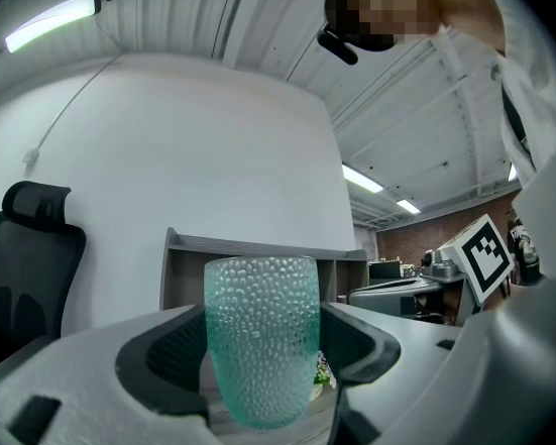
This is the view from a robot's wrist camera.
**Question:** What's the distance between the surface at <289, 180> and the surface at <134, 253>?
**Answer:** 30.3 inches

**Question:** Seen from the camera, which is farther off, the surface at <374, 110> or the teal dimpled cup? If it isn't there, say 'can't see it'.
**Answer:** the surface at <374, 110>

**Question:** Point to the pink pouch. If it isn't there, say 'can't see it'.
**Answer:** can't see it

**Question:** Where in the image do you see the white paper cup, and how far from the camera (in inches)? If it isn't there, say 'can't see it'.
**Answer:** can't see it

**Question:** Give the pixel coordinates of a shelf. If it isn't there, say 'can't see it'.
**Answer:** <187, 271>

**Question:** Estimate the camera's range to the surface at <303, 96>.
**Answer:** 47.4 inches

